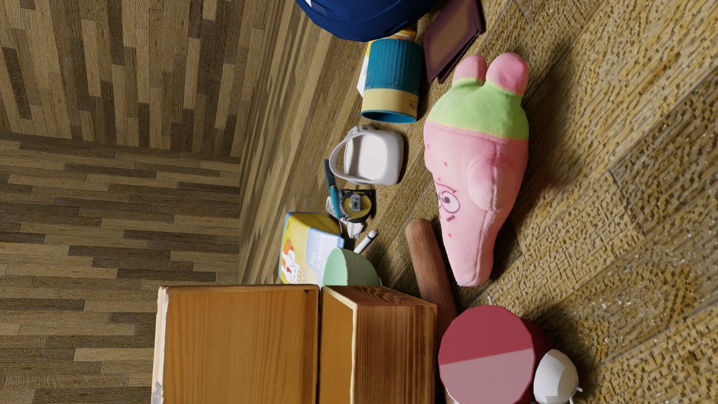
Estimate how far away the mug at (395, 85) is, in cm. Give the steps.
Edges: (397, 38), (386, 122)
Physical size parallel to the image plane ~ 12.6 cm
Size in the image = sqrt((397 - 386)**2 + (122 - 38)**2) = 85 px
Focal length ~ 510 px
Distance = focal length * physical size / size in the image = 510 * 12.6 / 85 = 75.6 cm
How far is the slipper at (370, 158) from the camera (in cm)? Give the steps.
Edges: (329, 156), (403, 155)
Physical size parallel to the image plane ~ 12.9 cm
Size in the image = sqrt((403 - 329)**2 + (156 - 155)**2) = 74 px
Distance = focal length * physical size / size in the image = 510 * 12.9 / 74 = 88.9 cm
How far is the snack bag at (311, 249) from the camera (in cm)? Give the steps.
Edges: (311, 212), (311, 284)
Physical size parallel to the image plane ~ 14.9 cm
Size in the image = 284 - 212 = 72 px
Distance = focal length * physical size / size in the image = 510 * 14.9 / 72 = 105.5 cm
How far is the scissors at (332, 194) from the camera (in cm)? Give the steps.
Edges: (326, 159), (340, 222)
Physical size parallel to the image plane ~ 12.2 cm
Size in the image = sqrt((340 - 326)**2 + (222 - 159)**2) = 65 px
Distance = focal length * physical size / size in the image = 510 * 12.2 / 65 = 95.7 cm
